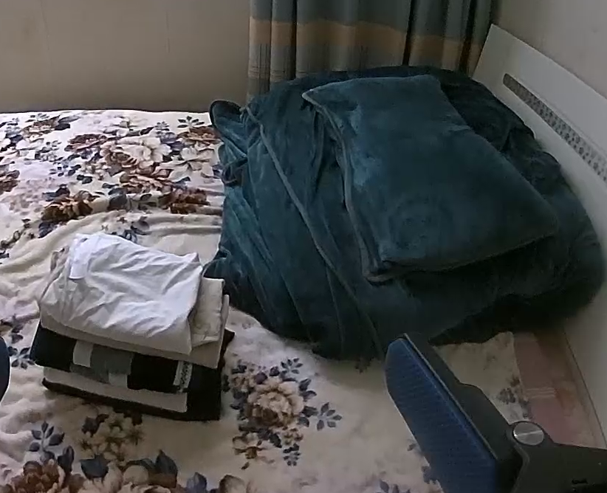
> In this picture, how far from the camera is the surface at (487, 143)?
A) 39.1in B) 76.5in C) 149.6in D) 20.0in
A
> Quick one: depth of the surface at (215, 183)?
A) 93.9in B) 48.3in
B
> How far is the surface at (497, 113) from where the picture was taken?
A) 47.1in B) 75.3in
A
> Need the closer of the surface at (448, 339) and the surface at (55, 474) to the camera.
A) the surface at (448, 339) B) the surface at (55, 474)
B
